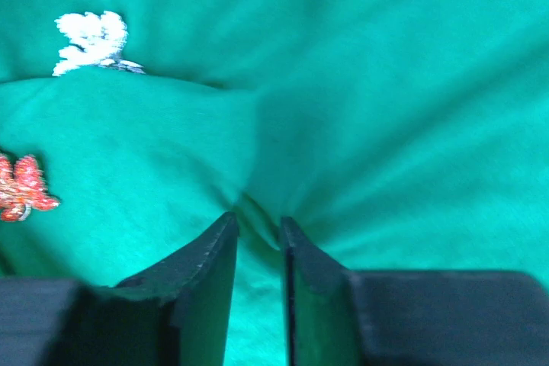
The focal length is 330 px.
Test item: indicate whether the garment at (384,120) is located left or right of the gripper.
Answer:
Right.
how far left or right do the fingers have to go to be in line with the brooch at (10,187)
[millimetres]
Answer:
Left 124 millimetres.
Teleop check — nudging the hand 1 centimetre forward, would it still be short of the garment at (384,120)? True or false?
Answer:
True.
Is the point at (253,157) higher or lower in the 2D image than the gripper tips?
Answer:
Higher.
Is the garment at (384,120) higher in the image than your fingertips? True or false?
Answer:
True.
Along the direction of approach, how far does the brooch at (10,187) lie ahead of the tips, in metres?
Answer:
0.019 metres.
